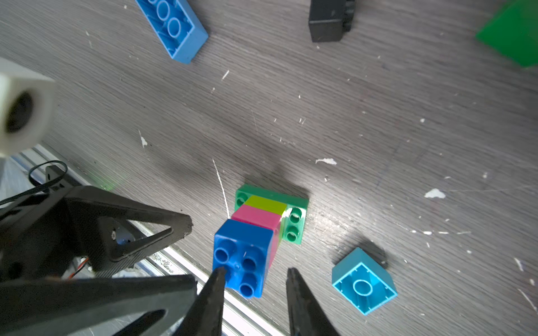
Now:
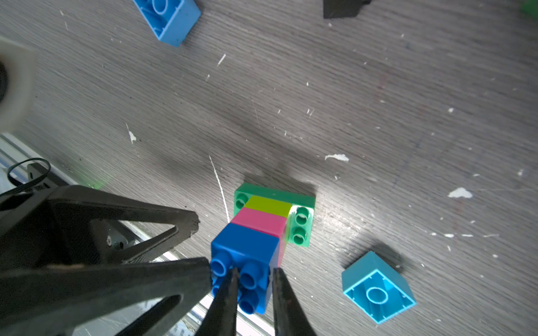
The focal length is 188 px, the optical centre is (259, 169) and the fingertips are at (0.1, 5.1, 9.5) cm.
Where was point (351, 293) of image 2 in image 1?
[339, 285]
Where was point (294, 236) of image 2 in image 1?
[287, 234]
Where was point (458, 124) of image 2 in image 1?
[429, 132]
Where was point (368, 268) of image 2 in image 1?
[354, 262]
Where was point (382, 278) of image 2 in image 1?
[366, 271]
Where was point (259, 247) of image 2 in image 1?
[257, 238]
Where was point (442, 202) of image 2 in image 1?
[419, 202]
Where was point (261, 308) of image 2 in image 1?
[258, 291]
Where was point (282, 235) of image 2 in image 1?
[277, 231]
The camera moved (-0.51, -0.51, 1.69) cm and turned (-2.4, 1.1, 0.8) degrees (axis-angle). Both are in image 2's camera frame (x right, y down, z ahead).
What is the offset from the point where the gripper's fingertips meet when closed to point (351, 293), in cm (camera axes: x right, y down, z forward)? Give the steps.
Same point in image 1: (339, 285)
Lens distortion: small
With the camera's turn undone = (339, 285) rotated by (2.4, -1.1, -0.8) degrees = (334, 272)
Disparity in y = 272 - 293 = -21 px
Pixels from centre = 272 - 169 = 103 px
Depth = (focal length * move down - pixels from centre * move ahead) / disparity = (188 * (-0.51) - 103 * 1.69) / (-21) = (-95.88 - 174.07) / (-21) = -269.95 / (-21) = 12.9 cm
Right of the camera: about 6.3 cm
Down from the camera: about 7.9 cm
From the fingertips = (right, down, depth) - fingertips = (6.3, 7.9, 12.9) - (0.1, 5.1, 9.5) = (6.2, 2.8, 3.4) cm
Is that point where the fingertips would close? no
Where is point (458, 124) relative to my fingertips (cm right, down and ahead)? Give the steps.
Same point in image 1: (429, 132)
Lens distortion: small
With the camera's turn undone = (429, 132) rotated by (2.4, -1.1, -0.8) degrees = (424, 122)
Disparity in x = 424 - 458 = -34 px
Pixels from centre = 424 - 259 = 165 px
Depth = (focal length * move right - pixels from centre * move ahead) / disparity = (188 * (-0.51) - 165 * 1.69) / (-34) = (-95.88 - 278.85) / (-34) = -374.73 / (-34) = 11.0 cm
Right of the camera = (x - centre x) * depth / focal length = (458 - 259) * 11.0 / 188 = 11.6 cm
Down from the camera = (y - centre y) * depth / focal length = (124 - 169) * 11.0 / 188 = -2.6 cm
From the fingertips = (right, down, depth) - fingertips = (11.6, -2.6, 11.0) - (0.1, 5.1, 9.5) = (11.5, -7.7, 1.5) cm
Is that point where the fingertips would close? no
